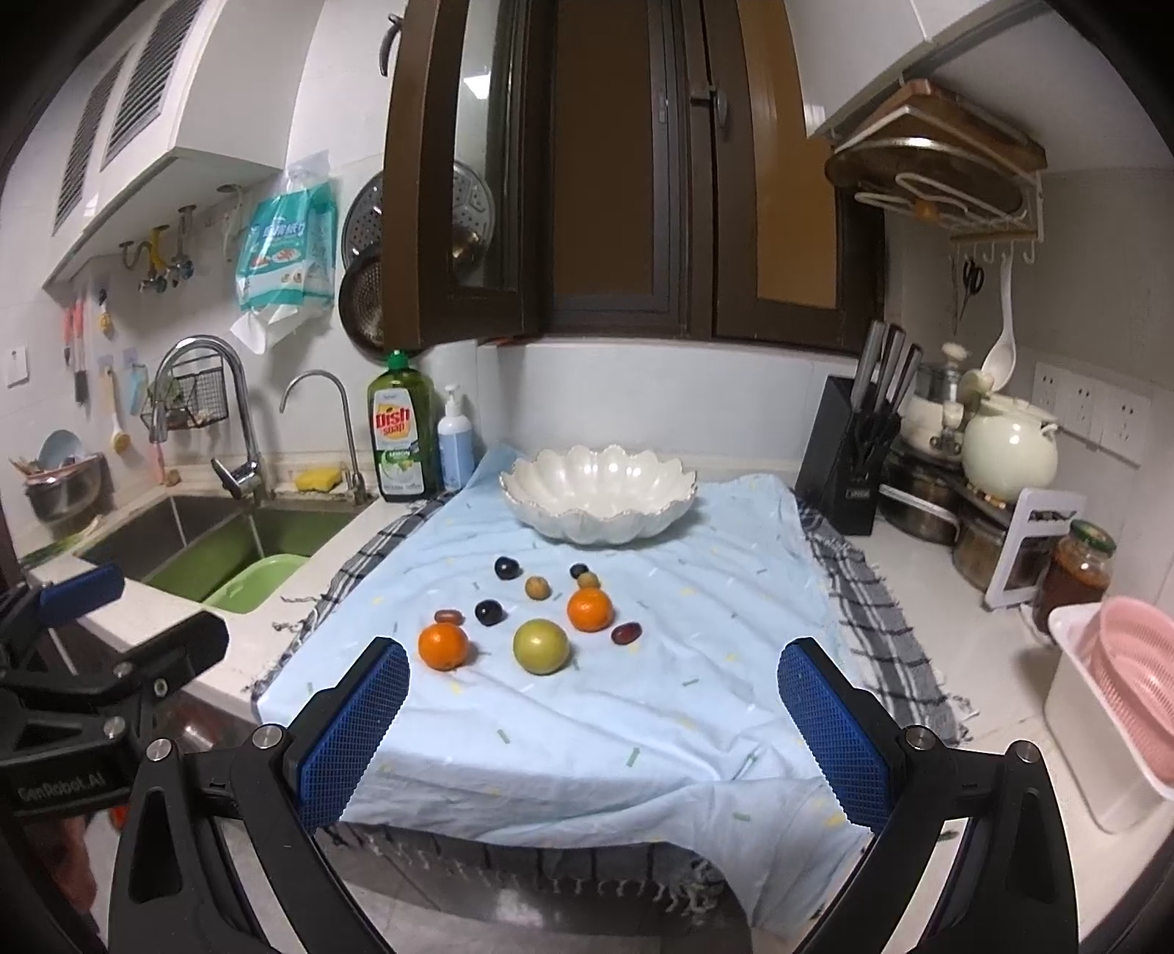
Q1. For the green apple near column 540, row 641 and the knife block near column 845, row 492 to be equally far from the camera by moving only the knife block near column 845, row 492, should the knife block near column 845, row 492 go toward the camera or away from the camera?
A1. toward the camera

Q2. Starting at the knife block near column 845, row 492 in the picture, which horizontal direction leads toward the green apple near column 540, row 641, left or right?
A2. left

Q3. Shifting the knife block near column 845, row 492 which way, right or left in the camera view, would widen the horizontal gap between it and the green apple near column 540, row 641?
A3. right

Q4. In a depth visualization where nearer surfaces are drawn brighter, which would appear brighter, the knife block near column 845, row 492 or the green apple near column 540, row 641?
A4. the green apple

